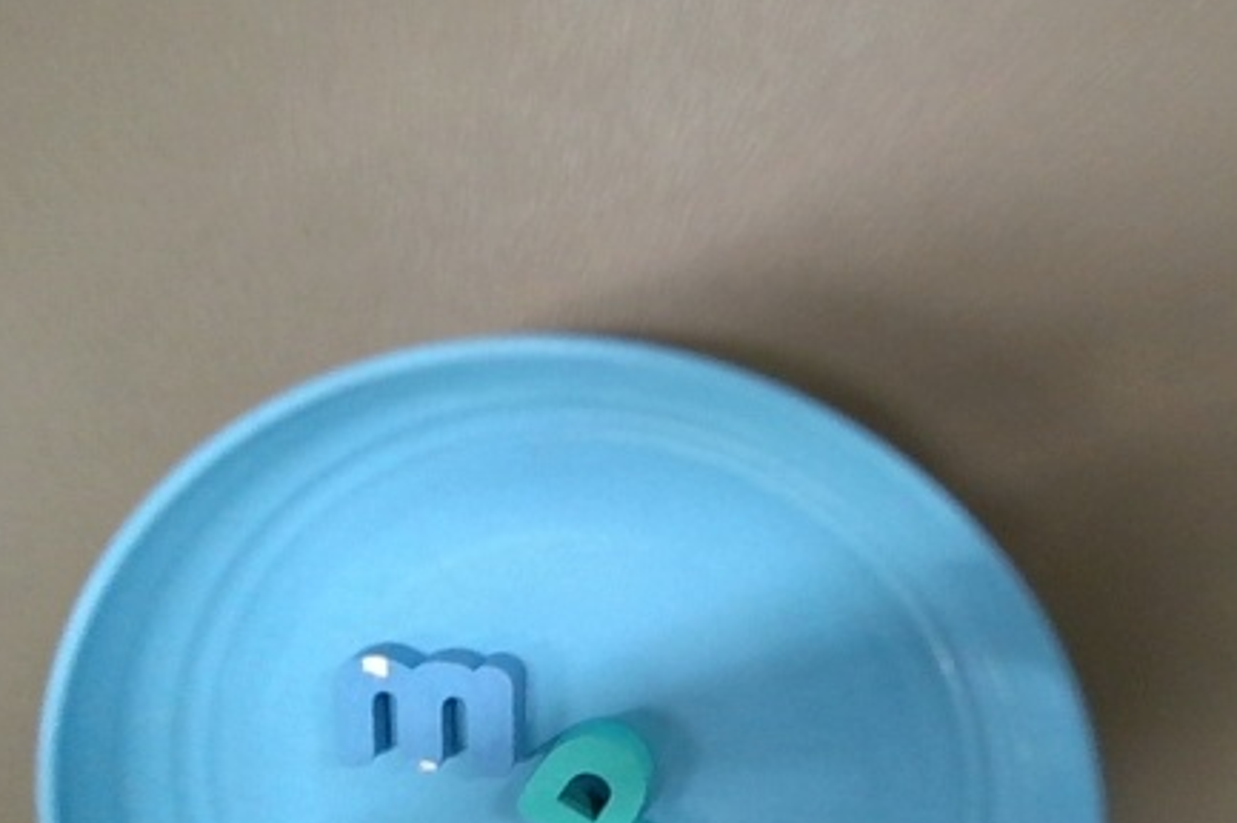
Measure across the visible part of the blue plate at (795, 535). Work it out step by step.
Physical size ~ 19.1 cm
Opposite edges: (38, 750), (1095, 750)
Size in the image = 1095 - 38 = 1057 px
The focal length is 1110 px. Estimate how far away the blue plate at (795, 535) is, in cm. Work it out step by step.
Distance = focal length * physical size / size in the image = 1110 * 19.1 / 1057 = 20.1 cm
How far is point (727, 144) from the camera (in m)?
0.20
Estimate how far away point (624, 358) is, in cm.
17.9
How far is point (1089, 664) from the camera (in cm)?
21.8
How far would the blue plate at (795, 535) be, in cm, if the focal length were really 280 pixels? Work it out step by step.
Distance = focal length * physical size / size in the image = 280 * 19.1 / 1057 = 5.1 cm
